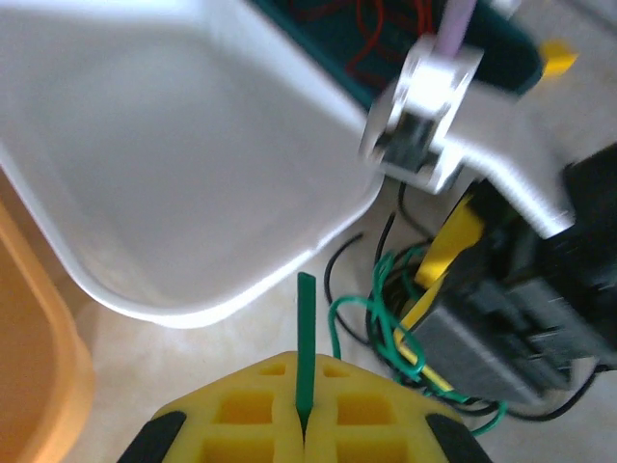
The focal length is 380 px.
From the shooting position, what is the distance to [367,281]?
0.777ft

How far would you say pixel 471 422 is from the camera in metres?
0.207

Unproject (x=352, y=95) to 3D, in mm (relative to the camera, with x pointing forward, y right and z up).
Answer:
(221, 29, 81)

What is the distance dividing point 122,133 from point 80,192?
51mm

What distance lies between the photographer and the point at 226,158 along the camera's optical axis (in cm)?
25.8

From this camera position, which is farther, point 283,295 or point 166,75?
point 166,75

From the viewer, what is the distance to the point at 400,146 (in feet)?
0.450

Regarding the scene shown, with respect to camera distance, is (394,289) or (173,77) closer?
(394,289)

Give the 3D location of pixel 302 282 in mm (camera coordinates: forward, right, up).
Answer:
(69, 0, -9)

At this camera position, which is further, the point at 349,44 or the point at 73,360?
the point at 349,44

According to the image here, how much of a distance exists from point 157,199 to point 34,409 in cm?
12.5

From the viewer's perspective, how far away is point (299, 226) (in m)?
0.244

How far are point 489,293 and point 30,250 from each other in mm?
175

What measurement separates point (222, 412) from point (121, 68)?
0.288m

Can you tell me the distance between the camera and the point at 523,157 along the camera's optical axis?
12.7 centimetres

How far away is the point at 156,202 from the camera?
23.5 centimetres

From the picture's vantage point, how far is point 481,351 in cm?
14.4
